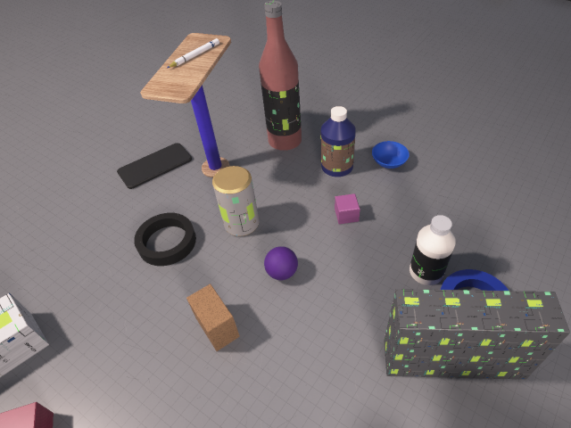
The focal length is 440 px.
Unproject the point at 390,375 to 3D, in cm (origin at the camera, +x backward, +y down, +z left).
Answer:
(-62.8, 23.5, -15.2)

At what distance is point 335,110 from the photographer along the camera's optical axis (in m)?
0.82

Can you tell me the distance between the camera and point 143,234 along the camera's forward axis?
2.656 ft

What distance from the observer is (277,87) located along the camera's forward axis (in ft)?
2.79

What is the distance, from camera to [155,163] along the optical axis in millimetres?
956

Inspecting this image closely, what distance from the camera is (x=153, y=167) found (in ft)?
3.11

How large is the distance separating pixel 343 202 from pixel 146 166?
43.3cm

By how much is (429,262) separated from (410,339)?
0.18m

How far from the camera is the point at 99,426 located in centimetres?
62.0

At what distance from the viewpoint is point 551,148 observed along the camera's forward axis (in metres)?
0.92

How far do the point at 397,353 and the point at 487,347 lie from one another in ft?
0.37

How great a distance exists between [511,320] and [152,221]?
0.62 m

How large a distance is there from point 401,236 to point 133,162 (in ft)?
1.92

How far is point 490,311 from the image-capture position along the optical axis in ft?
1.71

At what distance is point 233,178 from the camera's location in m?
0.75

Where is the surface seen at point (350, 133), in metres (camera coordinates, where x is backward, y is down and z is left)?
(-0.834, -0.155, -0.124)

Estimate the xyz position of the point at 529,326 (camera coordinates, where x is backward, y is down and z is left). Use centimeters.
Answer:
(-50.3, 13.4, -29.0)
